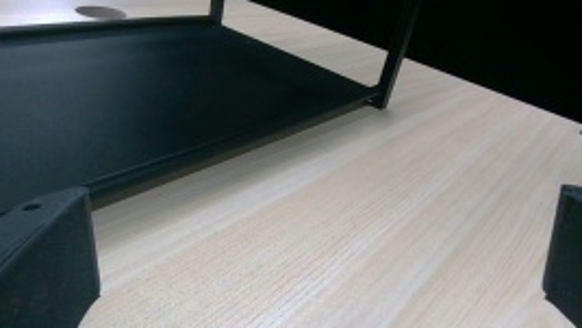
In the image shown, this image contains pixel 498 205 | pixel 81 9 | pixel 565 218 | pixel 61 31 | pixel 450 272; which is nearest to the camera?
pixel 565 218

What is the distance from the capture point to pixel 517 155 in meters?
0.399

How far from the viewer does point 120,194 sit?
0.761ft

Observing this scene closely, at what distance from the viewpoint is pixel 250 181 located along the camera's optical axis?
0.276 m

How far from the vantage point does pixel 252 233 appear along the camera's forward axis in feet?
0.778

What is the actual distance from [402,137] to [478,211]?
9.6cm

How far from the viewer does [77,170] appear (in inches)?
9.49

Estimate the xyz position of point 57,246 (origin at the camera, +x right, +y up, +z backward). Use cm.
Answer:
(-3.8, -1.4, -7.6)

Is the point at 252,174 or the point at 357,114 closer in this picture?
the point at 252,174

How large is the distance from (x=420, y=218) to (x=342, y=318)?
0.349 feet

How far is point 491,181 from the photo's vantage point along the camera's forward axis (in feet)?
1.129

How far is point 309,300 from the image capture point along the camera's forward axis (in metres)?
0.205

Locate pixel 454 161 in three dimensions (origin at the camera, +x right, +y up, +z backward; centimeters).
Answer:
(12.4, 0.2, -36.0)

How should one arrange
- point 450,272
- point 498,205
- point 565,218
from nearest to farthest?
point 565,218, point 450,272, point 498,205

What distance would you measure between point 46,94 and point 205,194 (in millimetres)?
137

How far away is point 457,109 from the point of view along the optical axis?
0.472 metres

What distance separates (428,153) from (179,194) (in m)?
0.202

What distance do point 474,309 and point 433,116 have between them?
0.827 ft

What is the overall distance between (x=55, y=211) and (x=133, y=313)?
0.117 metres

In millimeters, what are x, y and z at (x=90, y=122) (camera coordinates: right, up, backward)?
(-122, 25, -285)

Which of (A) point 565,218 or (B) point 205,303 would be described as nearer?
(A) point 565,218

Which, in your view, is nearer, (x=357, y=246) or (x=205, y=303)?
(x=205, y=303)

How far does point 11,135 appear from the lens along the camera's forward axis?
0.836ft
